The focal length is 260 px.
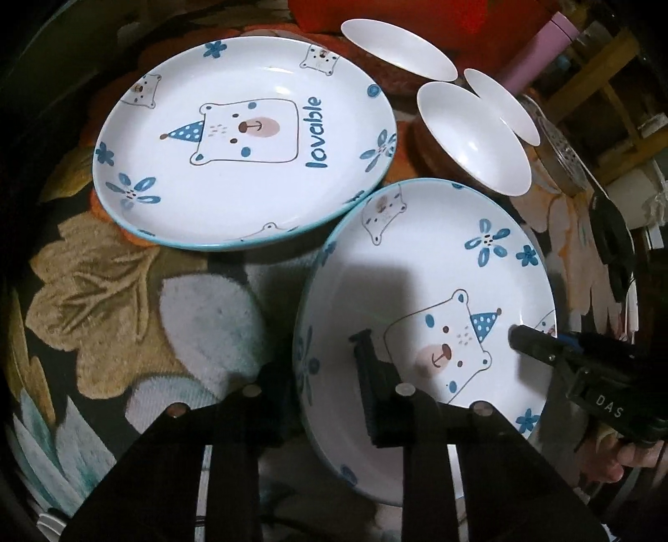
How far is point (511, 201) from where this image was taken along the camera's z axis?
0.202 m

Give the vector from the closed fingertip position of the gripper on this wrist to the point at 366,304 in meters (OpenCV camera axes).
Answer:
(0.018, -0.021, 0.002)

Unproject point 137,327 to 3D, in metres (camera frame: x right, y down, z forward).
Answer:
(-0.108, 0.027, 0.110)

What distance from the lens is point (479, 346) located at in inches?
5.80

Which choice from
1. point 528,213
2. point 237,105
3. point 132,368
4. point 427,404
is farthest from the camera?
point 528,213

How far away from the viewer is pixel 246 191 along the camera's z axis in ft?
0.434

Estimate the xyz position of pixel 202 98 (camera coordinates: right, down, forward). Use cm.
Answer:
(-9.4, -13.1, 13.5)

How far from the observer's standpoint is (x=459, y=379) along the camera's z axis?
0.140 m

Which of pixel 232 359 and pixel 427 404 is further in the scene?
pixel 232 359

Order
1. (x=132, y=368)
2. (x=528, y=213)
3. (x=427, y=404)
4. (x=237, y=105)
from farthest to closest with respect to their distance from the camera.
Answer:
(x=528, y=213) → (x=237, y=105) → (x=132, y=368) → (x=427, y=404)

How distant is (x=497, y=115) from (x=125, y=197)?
27.9cm

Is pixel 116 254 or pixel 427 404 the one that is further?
pixel 116 254

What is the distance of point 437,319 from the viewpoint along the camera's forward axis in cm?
14.4

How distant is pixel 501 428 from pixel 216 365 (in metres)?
0.127

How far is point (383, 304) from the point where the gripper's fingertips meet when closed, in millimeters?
35

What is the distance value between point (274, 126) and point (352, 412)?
0.177 metres

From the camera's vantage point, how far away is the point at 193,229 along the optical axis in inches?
4.60

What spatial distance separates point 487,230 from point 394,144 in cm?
8.5

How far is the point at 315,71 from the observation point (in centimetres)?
15.0

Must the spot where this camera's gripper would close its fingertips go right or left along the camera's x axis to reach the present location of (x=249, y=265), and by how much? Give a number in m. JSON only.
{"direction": "left", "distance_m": 0.045}

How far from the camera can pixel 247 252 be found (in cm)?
13.4

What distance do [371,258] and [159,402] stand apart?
0.143 metres

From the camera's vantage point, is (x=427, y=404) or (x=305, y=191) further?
(x=305, y=191)

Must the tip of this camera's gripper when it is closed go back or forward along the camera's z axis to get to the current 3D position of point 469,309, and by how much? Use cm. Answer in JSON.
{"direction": "forward", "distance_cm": 2.1}

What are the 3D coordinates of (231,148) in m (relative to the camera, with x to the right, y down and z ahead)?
(-0.063, -0.080, 0.136)

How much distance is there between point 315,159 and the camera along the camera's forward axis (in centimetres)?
14.6

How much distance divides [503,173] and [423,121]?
0.085 m
